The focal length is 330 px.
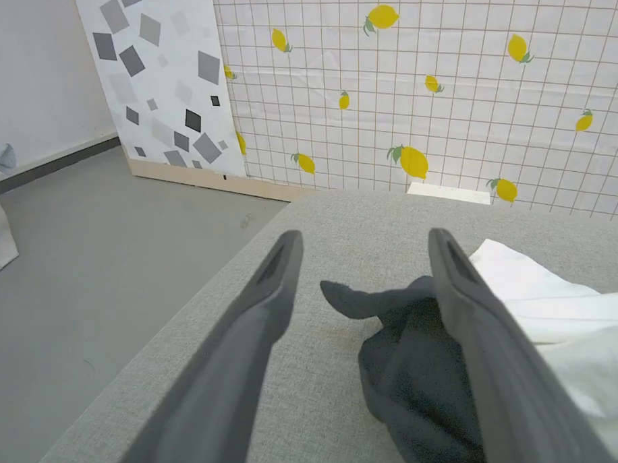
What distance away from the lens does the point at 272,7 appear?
2.751 feet

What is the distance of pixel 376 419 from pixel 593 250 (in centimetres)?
27.8

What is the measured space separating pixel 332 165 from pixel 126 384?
85.8 cm

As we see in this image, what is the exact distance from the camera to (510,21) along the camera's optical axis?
2.100 feet

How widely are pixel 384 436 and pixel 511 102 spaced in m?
0.808

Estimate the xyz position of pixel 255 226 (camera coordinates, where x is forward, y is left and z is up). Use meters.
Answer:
(1.075, 0.166, 0.017)

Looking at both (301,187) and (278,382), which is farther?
(301,187)

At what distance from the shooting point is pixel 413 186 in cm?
92.5

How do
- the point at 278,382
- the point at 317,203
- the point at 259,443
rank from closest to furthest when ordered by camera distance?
the point at 259,443
the point at 278,382
the point at 317,203

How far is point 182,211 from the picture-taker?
1.204 metres

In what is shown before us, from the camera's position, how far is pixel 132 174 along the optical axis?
1.491m

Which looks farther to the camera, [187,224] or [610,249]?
[187,224]

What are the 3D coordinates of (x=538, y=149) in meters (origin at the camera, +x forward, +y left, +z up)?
(0.747, -0.569, 0.203)

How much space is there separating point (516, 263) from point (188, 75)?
1.085 meters

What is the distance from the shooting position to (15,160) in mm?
1049

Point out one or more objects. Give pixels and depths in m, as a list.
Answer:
- lemon-print grid screen (494, 86): 0.718 m

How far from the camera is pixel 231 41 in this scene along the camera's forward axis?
93.7cm

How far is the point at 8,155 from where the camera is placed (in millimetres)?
1021
